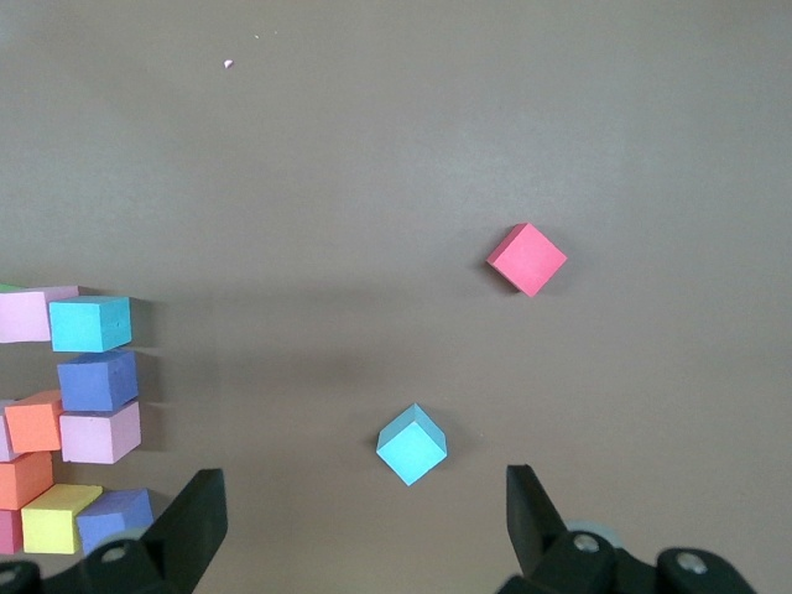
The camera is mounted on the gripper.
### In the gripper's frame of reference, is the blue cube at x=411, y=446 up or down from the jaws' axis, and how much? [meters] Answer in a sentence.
For the arm to point straight at the blue cube at x=411, y=446, its up/down shift in the end effector's frame is 0.159 m down.

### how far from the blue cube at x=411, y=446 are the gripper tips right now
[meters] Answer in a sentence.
The straight-line distance between the gripper tips and the blue cube at x=411, y=446 is 0.415 m.

